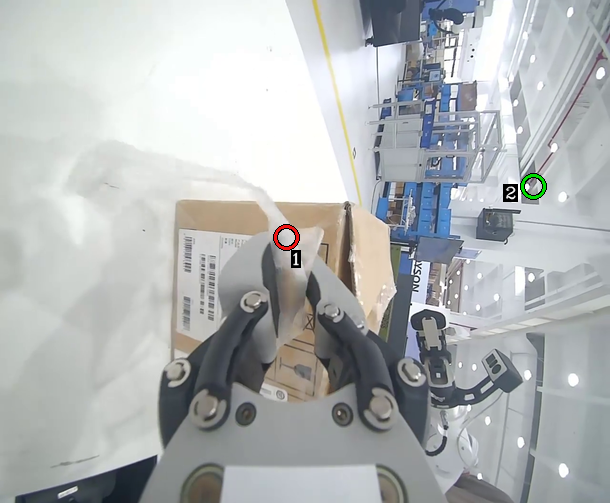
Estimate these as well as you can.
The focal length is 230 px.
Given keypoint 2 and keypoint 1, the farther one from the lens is keypoint 2.
